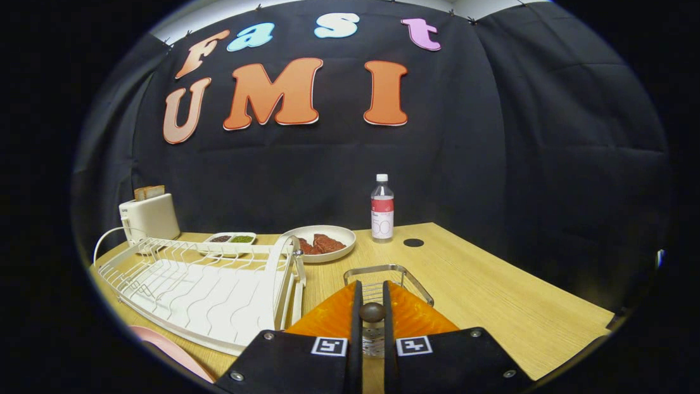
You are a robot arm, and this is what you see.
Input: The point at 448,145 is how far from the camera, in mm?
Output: Approx. 657 mm
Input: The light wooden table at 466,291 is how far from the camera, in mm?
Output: Approx. 253 mm
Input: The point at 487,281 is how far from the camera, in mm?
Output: Approx. 267 mm
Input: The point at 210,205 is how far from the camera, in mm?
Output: Approx. 631 mm
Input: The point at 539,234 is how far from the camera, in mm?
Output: Approx. 524 mm
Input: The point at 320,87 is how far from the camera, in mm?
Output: Approx. 599 mm
